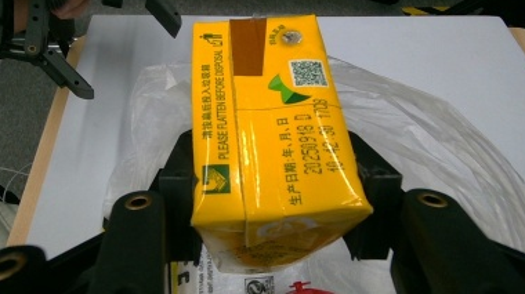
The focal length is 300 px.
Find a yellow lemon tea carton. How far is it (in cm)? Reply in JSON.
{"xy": [279, 200], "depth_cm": 6.7}
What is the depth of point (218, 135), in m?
0.074
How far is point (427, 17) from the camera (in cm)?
36.7
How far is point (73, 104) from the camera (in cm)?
29.6
